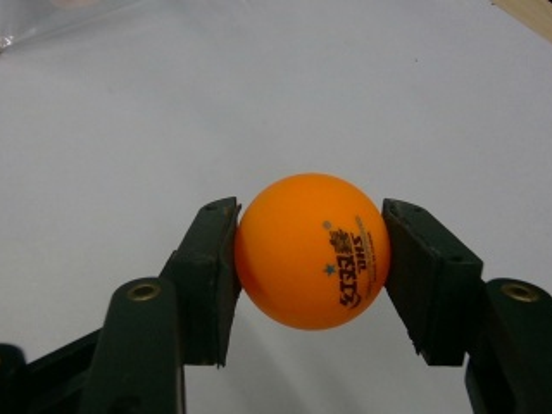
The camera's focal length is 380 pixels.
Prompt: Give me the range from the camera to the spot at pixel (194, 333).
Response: Approx. 73 millimetres.

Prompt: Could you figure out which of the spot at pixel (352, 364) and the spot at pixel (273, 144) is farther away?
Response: The spot at pixel (273, 144).

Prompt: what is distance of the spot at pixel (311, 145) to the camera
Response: Approx. 215 millimetres.

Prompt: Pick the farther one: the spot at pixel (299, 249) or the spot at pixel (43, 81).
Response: The spot at pixel (43, 81).

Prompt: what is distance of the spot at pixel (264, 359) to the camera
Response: Approx. 159 millimetres.

